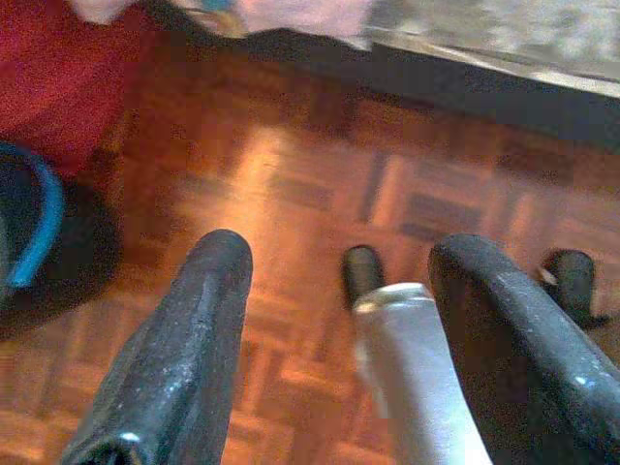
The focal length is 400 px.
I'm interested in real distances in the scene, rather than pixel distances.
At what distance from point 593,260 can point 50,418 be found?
1.017m

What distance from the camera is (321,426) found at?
690 millimetres

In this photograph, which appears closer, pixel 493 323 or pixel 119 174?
pixel 493 323

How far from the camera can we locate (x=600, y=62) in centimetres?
37.6

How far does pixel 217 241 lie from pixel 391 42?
0.420 m

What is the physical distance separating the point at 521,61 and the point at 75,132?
1.994 feet

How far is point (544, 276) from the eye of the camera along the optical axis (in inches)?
25.68

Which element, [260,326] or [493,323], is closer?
[493,323]

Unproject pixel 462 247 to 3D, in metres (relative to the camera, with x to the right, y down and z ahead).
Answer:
(0.035, 0.003, 0.090)

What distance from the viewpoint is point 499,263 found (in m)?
0.079

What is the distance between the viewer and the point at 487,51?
40.4 centimetres

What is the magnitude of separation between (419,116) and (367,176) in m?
0.135

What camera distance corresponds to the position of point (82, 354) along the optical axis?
0.729 meters

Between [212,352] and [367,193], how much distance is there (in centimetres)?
62.7

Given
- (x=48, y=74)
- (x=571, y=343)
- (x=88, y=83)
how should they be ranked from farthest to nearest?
(x=88, y=83) > (x=48, y=74) > (x=571, y=343)

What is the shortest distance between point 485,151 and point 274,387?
55.1 centimetres

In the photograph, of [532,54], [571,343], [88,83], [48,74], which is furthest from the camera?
[88,83]

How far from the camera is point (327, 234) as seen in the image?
0.681 m

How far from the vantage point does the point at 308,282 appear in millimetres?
684

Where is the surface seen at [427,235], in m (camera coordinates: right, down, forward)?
(0.198, 0.006, 0.669)

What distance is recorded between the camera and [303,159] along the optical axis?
68.4 cm

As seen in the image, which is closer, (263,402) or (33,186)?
(33,186)

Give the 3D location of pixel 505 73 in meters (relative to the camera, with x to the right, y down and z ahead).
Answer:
(0.218, -0.180, 0.435)
